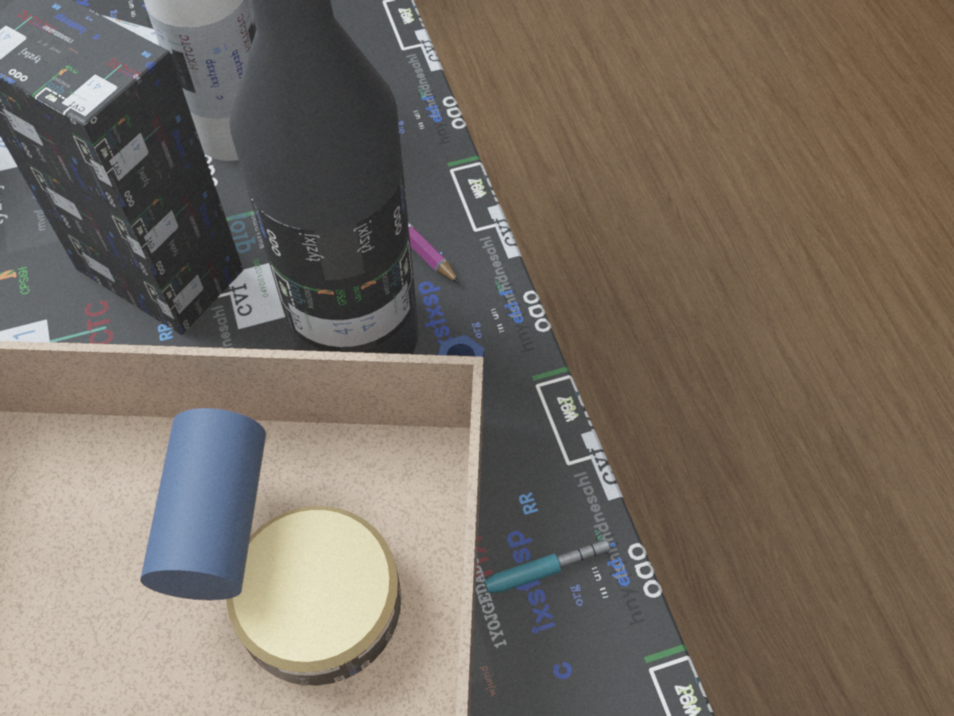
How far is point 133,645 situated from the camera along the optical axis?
0.534 meters

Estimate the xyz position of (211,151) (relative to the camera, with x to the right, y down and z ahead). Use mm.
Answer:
(-178, -138, 699)

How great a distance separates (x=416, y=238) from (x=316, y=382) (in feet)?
0.464

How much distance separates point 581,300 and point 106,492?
126.1 cm

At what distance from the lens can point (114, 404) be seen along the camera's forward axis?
1.936ft

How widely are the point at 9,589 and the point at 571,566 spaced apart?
29.7cm

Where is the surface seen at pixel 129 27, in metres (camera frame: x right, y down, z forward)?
(-0.246, -0.234, 0.739)

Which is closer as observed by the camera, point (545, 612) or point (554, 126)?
point (545, 612)

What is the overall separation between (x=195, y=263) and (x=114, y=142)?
11.8 cm

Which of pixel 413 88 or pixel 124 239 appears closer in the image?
pixel 124 239

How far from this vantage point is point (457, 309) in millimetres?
642

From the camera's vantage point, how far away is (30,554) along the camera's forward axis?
22.01 inches

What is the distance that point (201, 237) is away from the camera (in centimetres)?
60.0

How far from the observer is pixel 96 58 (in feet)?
1.634

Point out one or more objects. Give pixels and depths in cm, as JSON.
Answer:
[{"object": "cylinder", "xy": [205, 506], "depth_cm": 49.1}, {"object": "can", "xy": [316, 596], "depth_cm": 51.1}]

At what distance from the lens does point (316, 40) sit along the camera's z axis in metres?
0.420

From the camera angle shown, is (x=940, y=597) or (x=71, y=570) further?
(x=940, y=597)

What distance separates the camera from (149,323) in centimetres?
63.8
